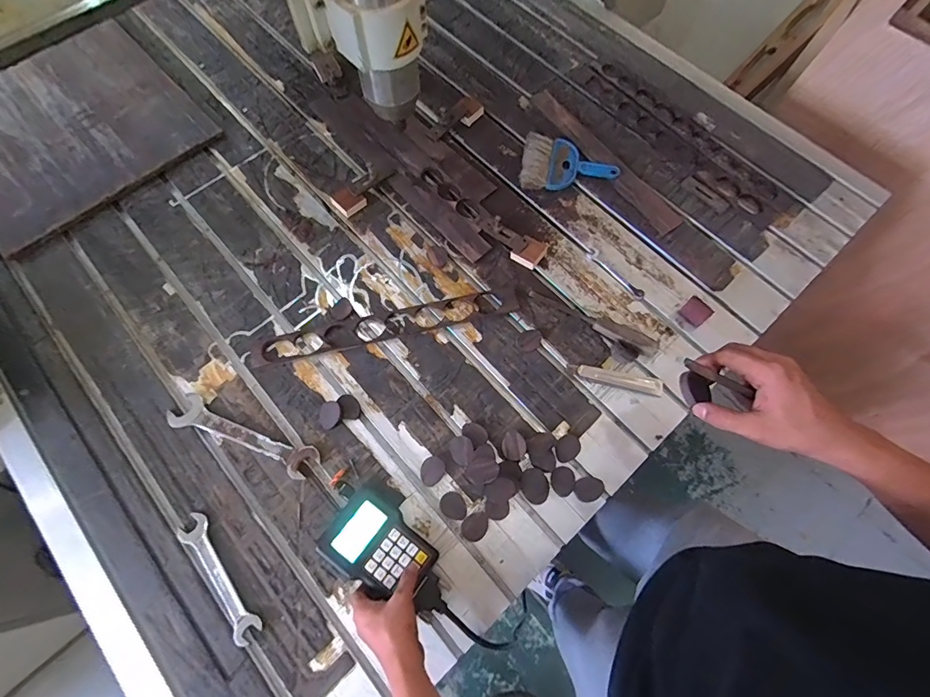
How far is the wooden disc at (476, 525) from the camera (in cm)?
63.1
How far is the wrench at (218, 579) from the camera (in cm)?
59.9
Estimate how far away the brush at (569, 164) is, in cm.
85.4
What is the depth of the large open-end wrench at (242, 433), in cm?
67.0
